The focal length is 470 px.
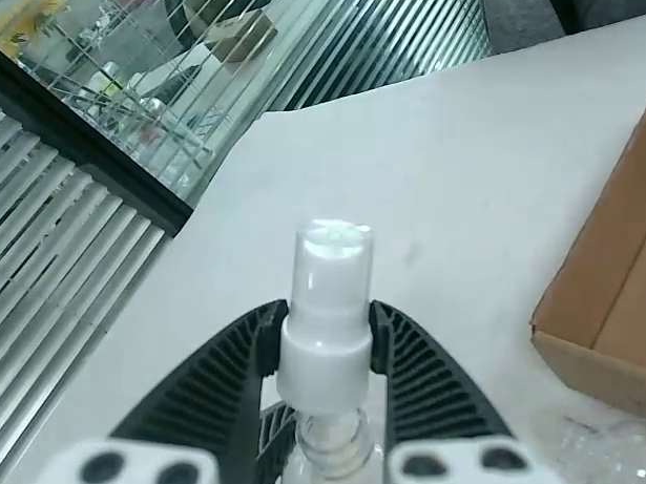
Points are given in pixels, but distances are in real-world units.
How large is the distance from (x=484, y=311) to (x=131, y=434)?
22.8cm

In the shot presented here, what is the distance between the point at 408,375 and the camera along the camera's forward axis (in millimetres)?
100

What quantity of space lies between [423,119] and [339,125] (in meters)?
0.12

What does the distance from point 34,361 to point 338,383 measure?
0.58m

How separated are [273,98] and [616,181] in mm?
664

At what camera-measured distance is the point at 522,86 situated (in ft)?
1.24

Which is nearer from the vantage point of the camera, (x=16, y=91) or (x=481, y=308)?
(x=481, y=308)

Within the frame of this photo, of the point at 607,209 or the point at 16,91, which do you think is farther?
the point at 16,91

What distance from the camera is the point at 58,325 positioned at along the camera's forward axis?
58.8 cm

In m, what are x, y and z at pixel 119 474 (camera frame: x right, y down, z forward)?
(-0.031, 0.035, 0.072)

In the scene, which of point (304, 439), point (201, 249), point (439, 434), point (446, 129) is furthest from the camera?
point (201, 249)

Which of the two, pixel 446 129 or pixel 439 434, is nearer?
pixel 439 434

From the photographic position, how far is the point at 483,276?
0.943ft

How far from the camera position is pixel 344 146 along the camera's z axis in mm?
493

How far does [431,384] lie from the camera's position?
0.10 meters

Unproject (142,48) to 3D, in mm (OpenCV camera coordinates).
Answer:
(-256, -274, 679)

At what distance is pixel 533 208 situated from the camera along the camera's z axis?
298 millimetres

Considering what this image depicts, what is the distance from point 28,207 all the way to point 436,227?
0.50 m

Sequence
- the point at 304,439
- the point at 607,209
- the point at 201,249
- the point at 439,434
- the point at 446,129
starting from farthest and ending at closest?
the point at 201,249 → the point at 446,129 → the point at 607,209 → the point at 304,439 → the point at 439,434

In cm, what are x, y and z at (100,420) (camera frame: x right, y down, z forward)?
(-21.7, 17.4, 47.0)

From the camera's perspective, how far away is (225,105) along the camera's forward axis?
760mm

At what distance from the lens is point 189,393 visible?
0.09 m
